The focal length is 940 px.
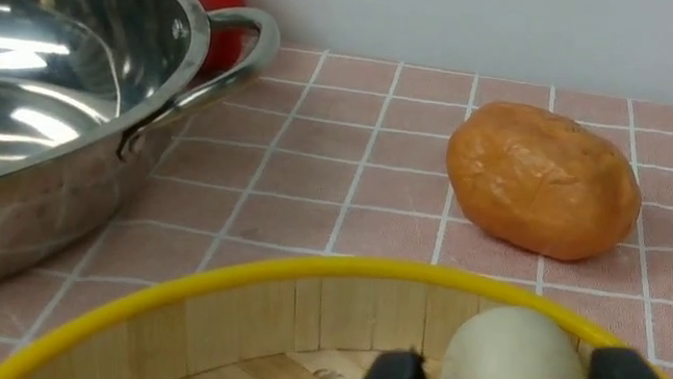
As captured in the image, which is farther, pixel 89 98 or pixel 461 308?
pixel 89 98

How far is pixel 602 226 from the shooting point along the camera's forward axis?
323 millimetres

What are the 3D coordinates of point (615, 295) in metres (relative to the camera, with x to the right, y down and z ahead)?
(0.100, 0.038, 0.330)

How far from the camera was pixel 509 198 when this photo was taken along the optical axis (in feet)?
1.096

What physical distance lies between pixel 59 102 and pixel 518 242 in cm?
19.8

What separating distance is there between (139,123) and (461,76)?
0.211 m

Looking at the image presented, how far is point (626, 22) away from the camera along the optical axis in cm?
45.4

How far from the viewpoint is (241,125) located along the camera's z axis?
1.377 ft

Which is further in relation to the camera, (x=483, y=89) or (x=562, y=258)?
(x=483, y=89)

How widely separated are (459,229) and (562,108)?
129 mm

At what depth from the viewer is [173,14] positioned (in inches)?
14.75

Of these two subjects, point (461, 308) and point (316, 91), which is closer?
point (461, 308)

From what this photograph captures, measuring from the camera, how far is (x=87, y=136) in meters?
0.297

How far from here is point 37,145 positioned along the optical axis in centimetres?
39.1

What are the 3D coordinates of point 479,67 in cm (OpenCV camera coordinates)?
(7.5, -6.5, 49.1)

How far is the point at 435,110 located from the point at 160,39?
13.0cm

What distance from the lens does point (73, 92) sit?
40.9cm
